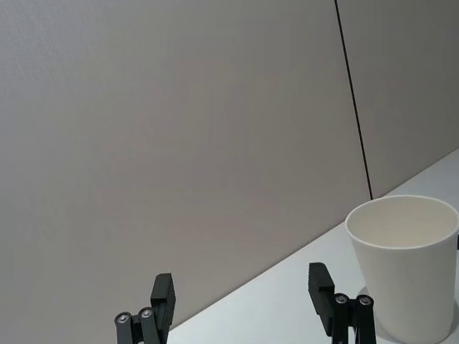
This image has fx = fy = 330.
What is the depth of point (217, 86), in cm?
37.7
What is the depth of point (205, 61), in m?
0.367
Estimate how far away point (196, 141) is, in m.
0.372
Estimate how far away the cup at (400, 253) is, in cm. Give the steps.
Real size ≈ 12.8 cm
Edge pixels: (393, 336), (405, 195)
Apparent size = √((405 − 393)² + (336 − 195)²) = 142 px
Depth = focal length × real size / apparent size = 330 × 12.8 / 142 = 29.7 cm
